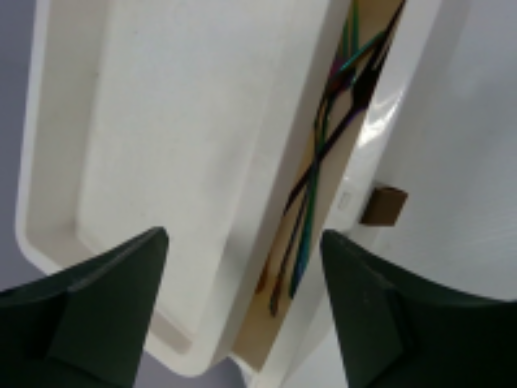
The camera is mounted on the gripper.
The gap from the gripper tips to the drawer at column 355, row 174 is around 5.8 cm.
